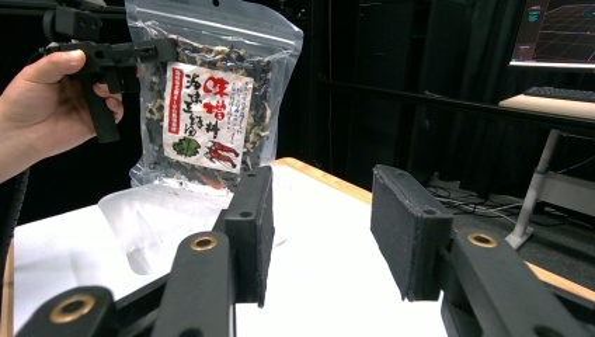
Question: In this picture, how far from the camera is the spot at pixel x=406, y=163?
Answer: 1710 mm

Question: Along the viewing direction, how far away is the spot at pixel x=69, y=34?
Answer: 326 mm

Question: How much distance separates the camera from the spot at pixel x=587, y=110?
Answer: 965 mm

